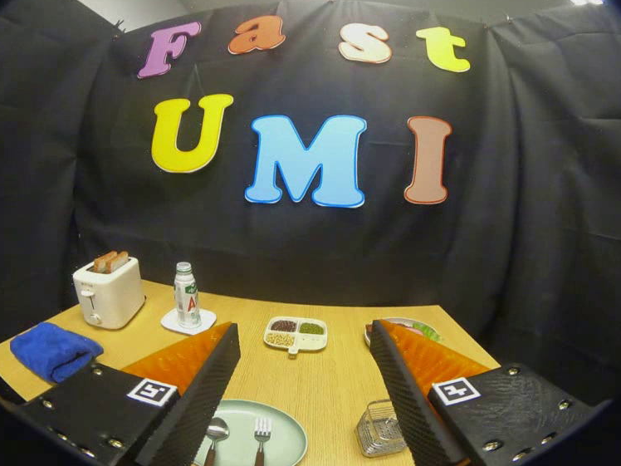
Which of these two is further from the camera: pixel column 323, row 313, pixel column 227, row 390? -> pixel column 323, row 313
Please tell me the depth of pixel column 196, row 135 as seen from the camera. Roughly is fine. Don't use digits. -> eighty-four centimetres
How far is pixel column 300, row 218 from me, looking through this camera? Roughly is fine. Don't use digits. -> eighty-four centimetres
